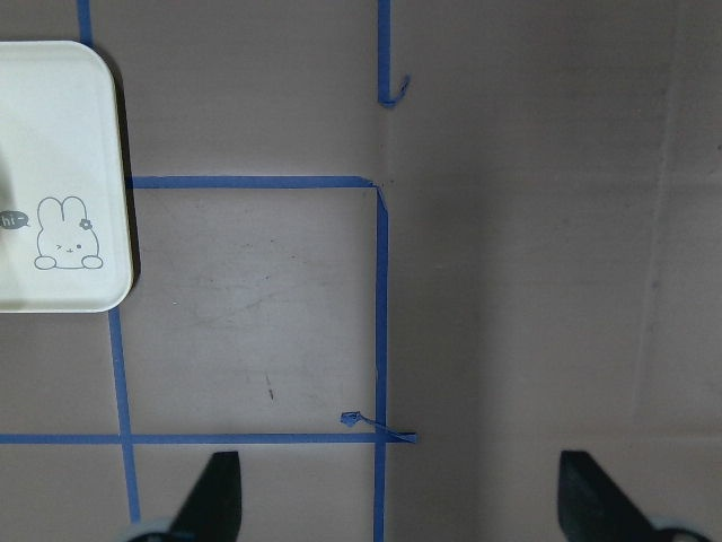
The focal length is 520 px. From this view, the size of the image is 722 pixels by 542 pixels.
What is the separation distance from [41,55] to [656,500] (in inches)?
27.04

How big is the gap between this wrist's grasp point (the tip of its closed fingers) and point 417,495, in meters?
0.388

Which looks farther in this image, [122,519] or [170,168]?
[122,519]

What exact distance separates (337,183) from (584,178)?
0.693 ft

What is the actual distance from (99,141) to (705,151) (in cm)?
51.1

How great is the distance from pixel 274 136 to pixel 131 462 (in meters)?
0.337

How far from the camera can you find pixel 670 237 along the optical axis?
46.0 centimetres

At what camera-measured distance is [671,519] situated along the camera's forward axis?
0.523 metres

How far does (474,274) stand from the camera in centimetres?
46.5

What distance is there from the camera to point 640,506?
0.518 metres

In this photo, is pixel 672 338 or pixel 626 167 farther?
pixel 672 338

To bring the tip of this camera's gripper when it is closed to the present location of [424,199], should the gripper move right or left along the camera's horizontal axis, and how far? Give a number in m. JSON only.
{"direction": "right", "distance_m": 0.040}

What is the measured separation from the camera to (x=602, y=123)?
1.438 ft

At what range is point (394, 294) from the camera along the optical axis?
46.8cm

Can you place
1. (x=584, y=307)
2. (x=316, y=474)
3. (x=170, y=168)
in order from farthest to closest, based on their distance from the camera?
(x=316, y=474), (x=584, y=307), (x=170, y=168)

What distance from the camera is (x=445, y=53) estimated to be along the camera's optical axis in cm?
42.5

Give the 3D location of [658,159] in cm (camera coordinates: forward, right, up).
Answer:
(44.5, 25.1, 9.7)

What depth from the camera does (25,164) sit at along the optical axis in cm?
43.9

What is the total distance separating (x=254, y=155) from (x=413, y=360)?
0.230 m

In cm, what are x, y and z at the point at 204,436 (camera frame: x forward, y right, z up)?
(49.6, -15.1, -15.5)

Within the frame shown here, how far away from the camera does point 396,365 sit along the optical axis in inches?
18.98

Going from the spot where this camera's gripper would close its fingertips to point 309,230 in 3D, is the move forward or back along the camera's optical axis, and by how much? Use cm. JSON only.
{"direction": "forward", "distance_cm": 29.5}

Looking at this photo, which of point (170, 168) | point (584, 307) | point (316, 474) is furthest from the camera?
point (316, 474)

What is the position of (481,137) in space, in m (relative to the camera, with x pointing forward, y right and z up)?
(0.439, 0.098, 0.114)

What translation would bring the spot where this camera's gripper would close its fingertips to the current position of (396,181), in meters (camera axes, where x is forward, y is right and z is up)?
(0.286, 0.015, 0.136)

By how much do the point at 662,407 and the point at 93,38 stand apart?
596 millimetres

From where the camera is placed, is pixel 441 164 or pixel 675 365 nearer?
pixel 441 164
